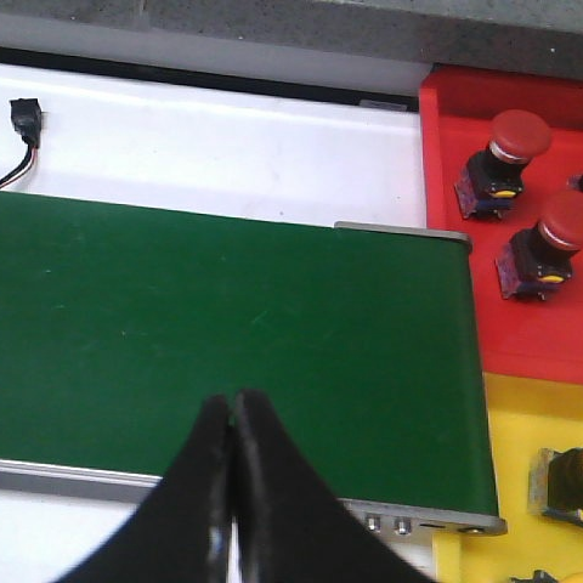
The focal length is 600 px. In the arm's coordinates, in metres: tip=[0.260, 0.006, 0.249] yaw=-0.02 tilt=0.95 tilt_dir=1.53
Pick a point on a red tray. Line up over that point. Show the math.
Red tray: pixel (566, 337)
Spot straight below the gripper: (238, 570)
Offset right in the picture ≈ 0.213 m
Offset up in the picture ≈ 0.142 m
Picture right, in the arm's axes = (cos(yaw), sin(yaw)) = (cos(-0.02), sin(-0.02)) = (1.000, -0.020)
Picture up, in the arm's axes = (-sin(yaw), cos(yaw)) = (0.020, 1.000)
Move = offset right × picture right + offset up × picture up = 0.213 × (1.000, -0.020) + 0.142 × (0.020, 1.000) = (0.216, 0.138) m
New position = tip + move = (0.260, 0.006) + (0.216, 0.138) = (0.476, 0.144) m
Distance to move = √(0.216² + 0.138²) = 0.256 m
Lined up already (within 0.02 m)? 0.256 ≥ 0.02, so no
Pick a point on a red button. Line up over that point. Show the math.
Red button: pixel (520, 132)
Spot straight below the gripper: (238, 570)
Offset right in the picture ≈ 0.178 m
Offset up in the picture ≈ 0.241 m
Picture right, in the arm's axes = (cos(yaw), sin(yaw)) = (cos(-0.02), sin(-0.02)) = (1.000, -0.020)
Picture up, in the arm's axes = (-sin(yaw), cos(yaw)) = (0.020, 1.000)
Move = offset right × picture right + offset up × picture up = 0.178 × (1.000, -0.020) + 0.241 × (0.020, 1.000) = (0.183, 0.237) m
New position = tip + move = (0.260, 0.006) + (0.183, 0.237) = (0.443, 0.243) m
Distance to move = √(0.183² + 0.237²) = 0.299 m
Lined up already (within 0.02 m)? 0.299 ≥ 0.02, so no
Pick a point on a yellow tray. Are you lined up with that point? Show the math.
Yellow tray: pixel (533, 413)
Spot straight below the gripper: (238, 570)
Offset right in the picture ≈ 0.178 m
Offset up in the picture ≈ 0.092 m
Picture right, in the arm's axes = (cos(yaw), sin(yaw)) = (cos(-0.02), sin(-0.02)) = (1.000, -0.020)
Picture up, in the arm's axes = (-sin(yaw), cos(yaw)) = (0.020, 1.000)
Move = offset right × picture right + offset up × picture up = 0.178 × (1.000, -0.020) + 0.092 × (0.020, 1.000) = (0.180, 0.088) m
New position = tip + move = (0.260, 0.006) + (0.180, 0.088) = (0.440, 0.094) m
Distance to move = √(0.180² + 0.088²) = 0.200 m
Lined up (within 0.02 m)? 0.200 ≥ 0.02, so no
